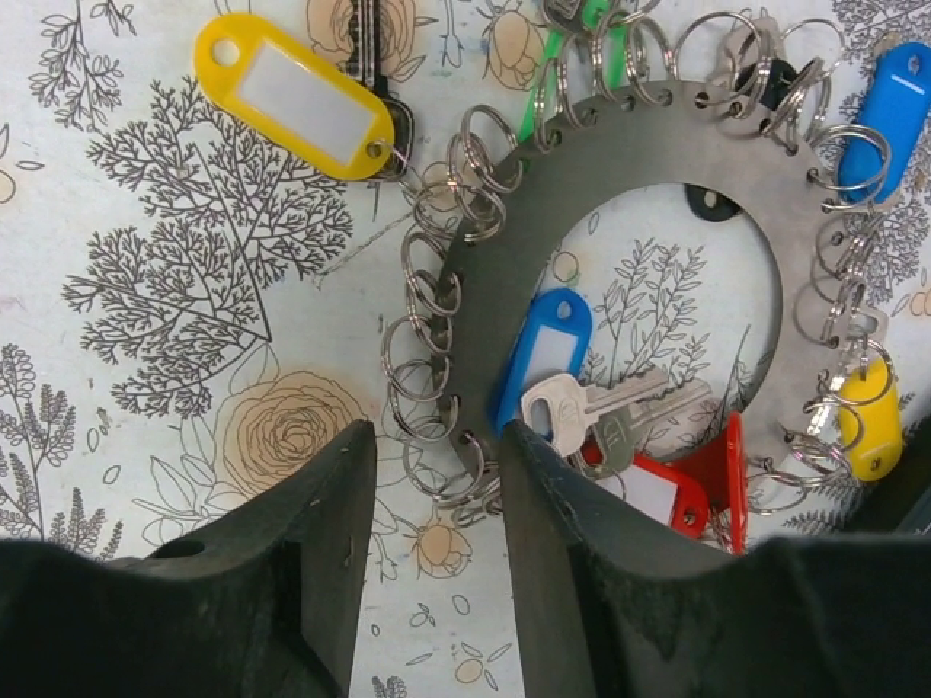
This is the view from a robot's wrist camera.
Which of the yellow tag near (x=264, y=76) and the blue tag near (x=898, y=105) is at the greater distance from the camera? the blue tag
